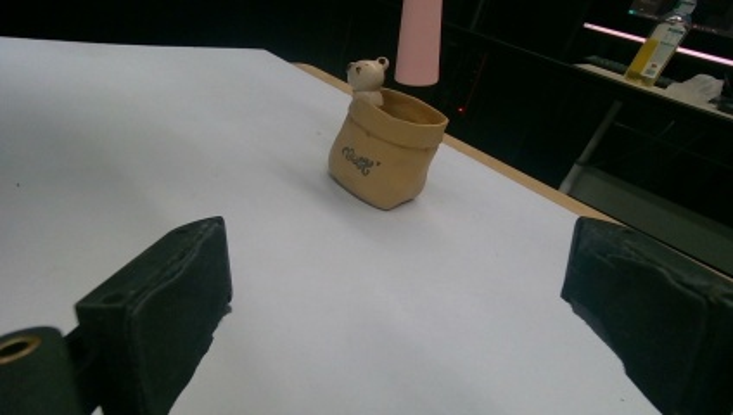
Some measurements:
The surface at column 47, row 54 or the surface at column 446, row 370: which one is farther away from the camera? It's the surface at column 47, row 54.
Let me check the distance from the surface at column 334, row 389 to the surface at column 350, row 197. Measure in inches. ~6.7 in
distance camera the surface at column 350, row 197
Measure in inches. About 12.3 in.
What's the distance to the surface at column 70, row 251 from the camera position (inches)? It's about 7.7 in away.
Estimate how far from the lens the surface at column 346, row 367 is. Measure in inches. Somewhere near 7.0 in.
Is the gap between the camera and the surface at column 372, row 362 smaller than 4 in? no
